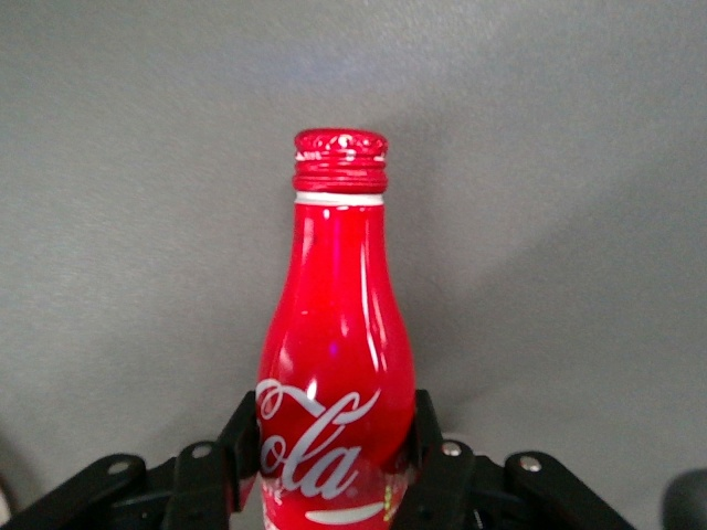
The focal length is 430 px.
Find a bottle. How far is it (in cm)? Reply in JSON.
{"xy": [335, 391], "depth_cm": 11.2}
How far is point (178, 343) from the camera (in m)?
0.165
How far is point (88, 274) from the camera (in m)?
0.160
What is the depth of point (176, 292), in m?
0.162
